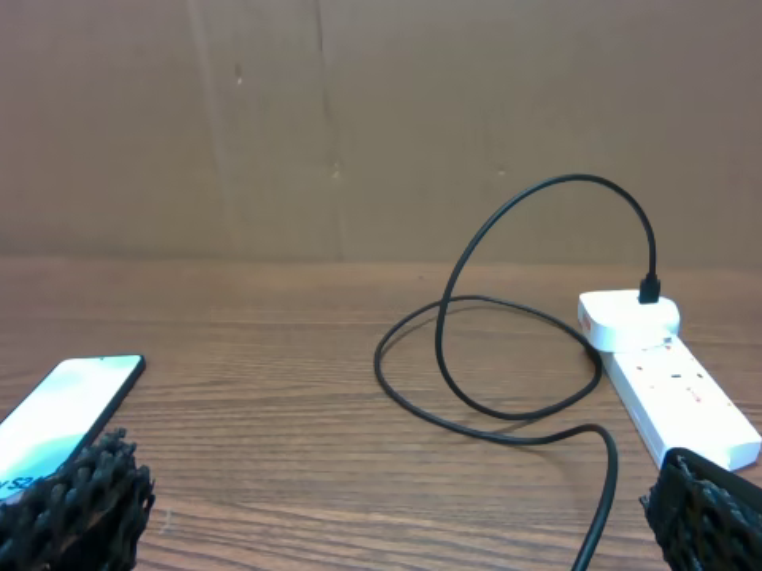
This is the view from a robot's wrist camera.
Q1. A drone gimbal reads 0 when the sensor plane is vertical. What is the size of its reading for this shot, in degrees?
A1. 26

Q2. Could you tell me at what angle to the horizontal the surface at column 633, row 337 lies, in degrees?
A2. 82

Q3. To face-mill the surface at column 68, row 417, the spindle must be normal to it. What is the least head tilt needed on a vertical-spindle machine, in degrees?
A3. 1

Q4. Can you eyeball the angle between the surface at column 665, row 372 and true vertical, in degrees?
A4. 88

